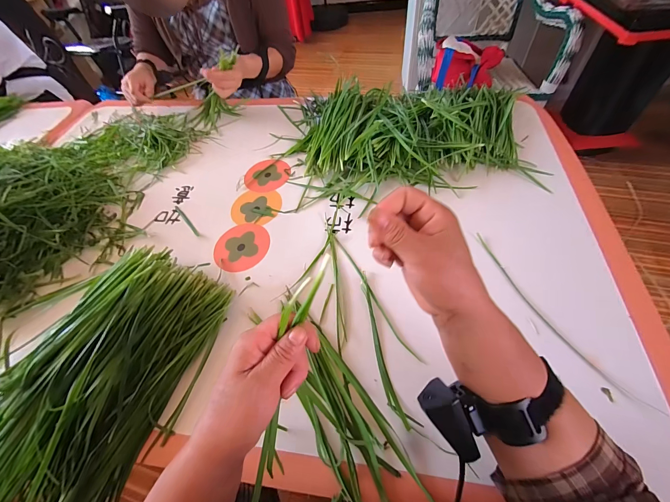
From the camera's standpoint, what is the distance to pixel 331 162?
1.838 feet

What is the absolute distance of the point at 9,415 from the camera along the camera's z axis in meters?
0.339

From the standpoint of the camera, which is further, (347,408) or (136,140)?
(136,140)

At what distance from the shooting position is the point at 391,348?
0.385 m

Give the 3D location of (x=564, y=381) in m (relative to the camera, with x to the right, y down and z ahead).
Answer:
(0.278, 0.159, 0.357)

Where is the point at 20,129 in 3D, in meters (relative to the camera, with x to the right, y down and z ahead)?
(-0.853, -0.331, 0.800)

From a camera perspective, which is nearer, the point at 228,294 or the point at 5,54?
the point at 228,294

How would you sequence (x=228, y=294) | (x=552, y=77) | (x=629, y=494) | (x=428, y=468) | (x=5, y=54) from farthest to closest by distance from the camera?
(x=552, y=77)
(x=5, y=54)
(x=228, y=294)
(x=428, y=468)
(x=629, y=494)

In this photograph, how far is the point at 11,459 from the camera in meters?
0.325

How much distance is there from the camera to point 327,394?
13.94 inches

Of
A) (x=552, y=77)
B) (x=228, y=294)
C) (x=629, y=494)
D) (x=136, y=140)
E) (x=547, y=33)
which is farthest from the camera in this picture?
(x=547, y=33)

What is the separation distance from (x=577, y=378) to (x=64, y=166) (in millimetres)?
916

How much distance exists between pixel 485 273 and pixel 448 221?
0.836 ft

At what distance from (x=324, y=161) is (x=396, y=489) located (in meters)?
0.499

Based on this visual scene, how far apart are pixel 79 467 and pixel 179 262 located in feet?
0.876

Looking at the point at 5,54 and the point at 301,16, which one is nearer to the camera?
the point at 5,54

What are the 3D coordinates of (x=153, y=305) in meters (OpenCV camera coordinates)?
(-0.239, 0.072, 0.387)

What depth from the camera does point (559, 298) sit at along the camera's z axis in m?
0.427

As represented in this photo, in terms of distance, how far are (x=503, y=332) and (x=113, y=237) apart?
61.7cm

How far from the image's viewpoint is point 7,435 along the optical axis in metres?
0.331

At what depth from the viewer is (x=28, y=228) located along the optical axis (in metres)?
0.494

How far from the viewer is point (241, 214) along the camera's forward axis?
542mm

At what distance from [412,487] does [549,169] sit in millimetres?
544
